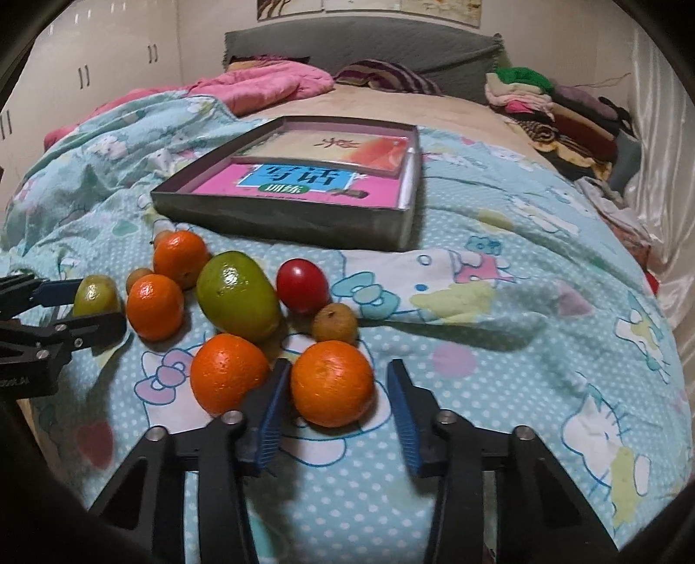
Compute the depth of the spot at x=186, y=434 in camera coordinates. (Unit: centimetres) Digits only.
6.9

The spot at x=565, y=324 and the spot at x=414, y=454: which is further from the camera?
spot at x=565, y=324

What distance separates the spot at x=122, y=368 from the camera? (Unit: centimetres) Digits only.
11.1

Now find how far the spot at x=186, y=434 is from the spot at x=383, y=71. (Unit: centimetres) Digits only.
165.2

